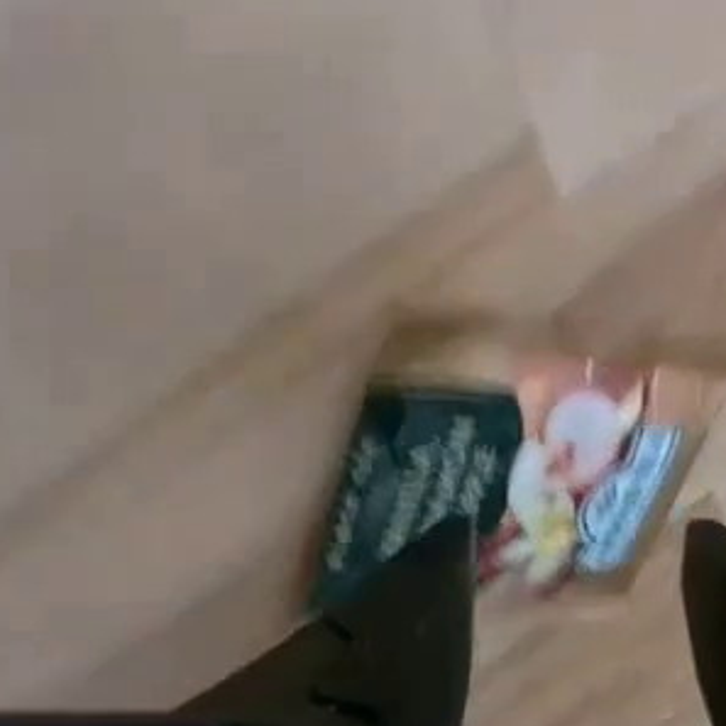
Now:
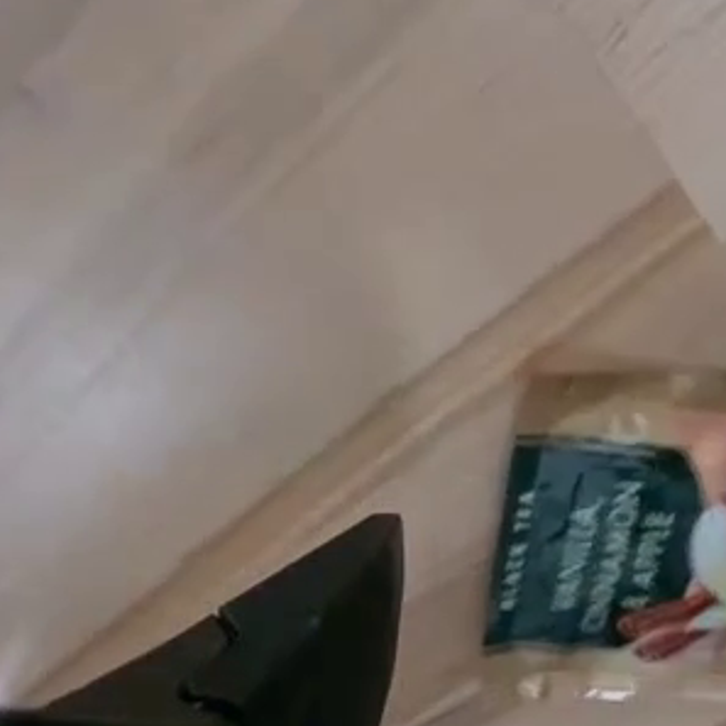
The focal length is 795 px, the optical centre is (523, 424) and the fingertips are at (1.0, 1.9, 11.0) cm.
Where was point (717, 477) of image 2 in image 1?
[535, 416]
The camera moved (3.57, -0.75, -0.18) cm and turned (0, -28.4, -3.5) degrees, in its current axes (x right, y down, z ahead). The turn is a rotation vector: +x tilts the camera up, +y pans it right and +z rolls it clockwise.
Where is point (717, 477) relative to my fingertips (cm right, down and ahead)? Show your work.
In image 1: (535, 416)
Lens distortion: small
Corrected for the turn = (535, 416) rotated by (0, 28.4, 3.5) degrees = (969, 429)
Parallax in x = 969 − 717 = 252 px
Pixels from centre = 969 − 523 = 446 px
Depth = (focal length × move right − pixels from centre × move ahead) ÷ parallax = (795 × 3.57 − 446 × (-0.18)) ÷ 252 = (2838.15 − (-80.28)) ÷ 252 = 2918.43 ÷ 252 = 11.6 cm
Right of the camera = (x − centre x) × depth ÷ focal length = (717 − 523) × 11.6 ÷ 795 = 2.8 cm
Down from the camera = (y − centre y) × depth ÷ focal length = (477 − 424) × 11.6 ÷ 795 = 0.8 cm
Offset = (right, down, depth) − fingertips = (2.8, 0.8, 11.6) − (1.0, 1.9, 11.0) = (1.8, -1.1, 0.6) cm
Would the fingertips close on that exact spot? maybe
